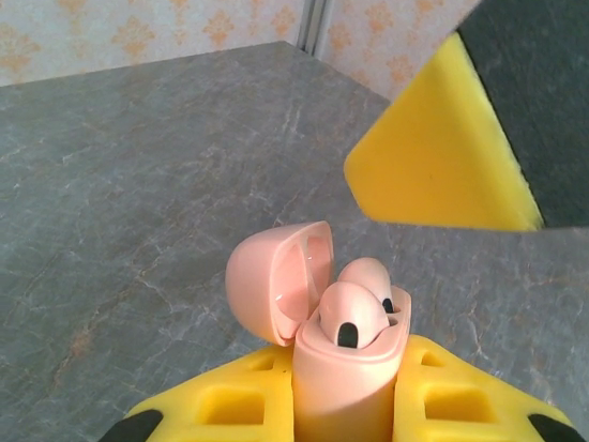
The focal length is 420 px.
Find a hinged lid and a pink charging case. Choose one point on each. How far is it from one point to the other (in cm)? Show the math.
Hinged lid: pixel (271, 273), depth ≈ 7.4 cm
Pink charging case: pixel (341, 385), depth ≈ 7.0 cm
Gap in the image plane ≈ 2.2 cm
Depth gap = 7.4 - 7.0 = 0.4 cm
Distance = √(gap in the image plane² + depth gap²) = √(2.2² + 0.4²) = 2.2 cm
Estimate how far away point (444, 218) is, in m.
0.080
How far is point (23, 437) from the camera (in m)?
0.237
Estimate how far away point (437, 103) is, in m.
0.071
